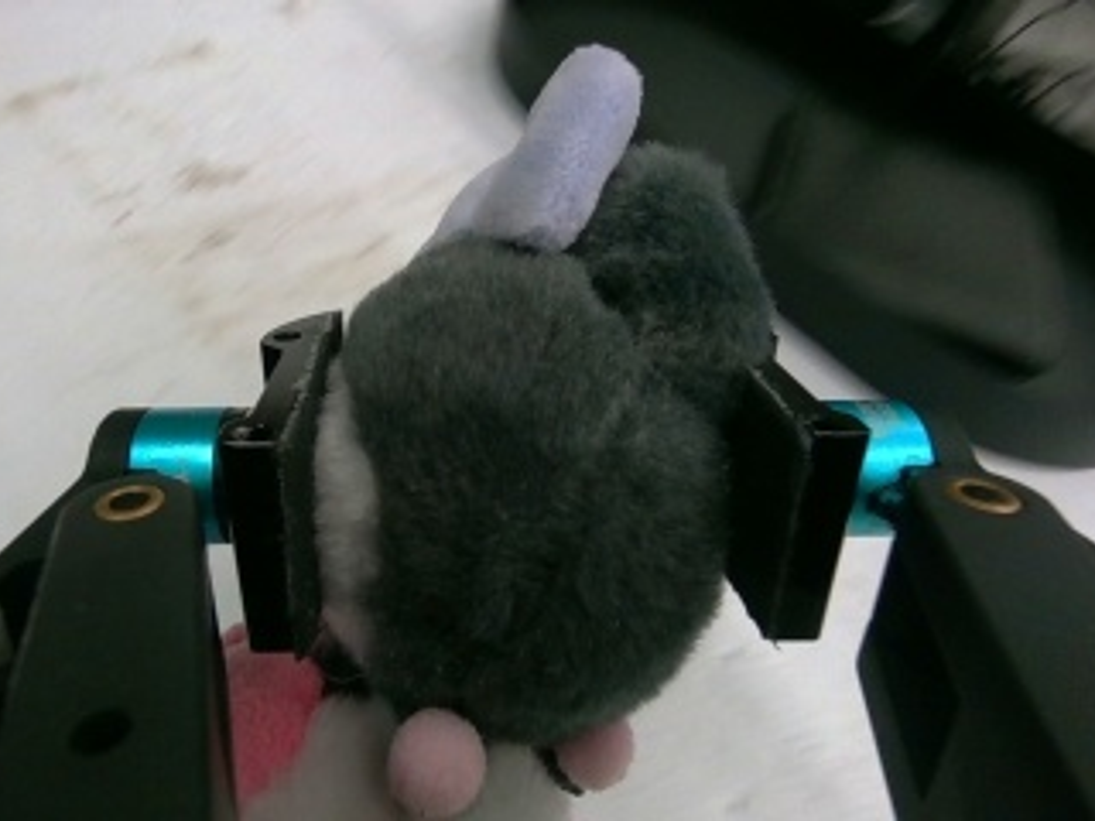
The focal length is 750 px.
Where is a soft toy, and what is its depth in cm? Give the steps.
Position in the image: (549, 354)
Opposite edges: (322, 409), (724, 496)
Span in pixels = sqrt((724 - 322)^2 + (496 - 409)^2) = 411 px
Physical span: about 5.2 cm
Distance = focal length * physical span / span in pixels = 750 * 5.2 / 411 = 9.5 cm
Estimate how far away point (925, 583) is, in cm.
7.0
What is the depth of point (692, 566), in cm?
9.1
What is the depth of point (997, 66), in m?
0.292
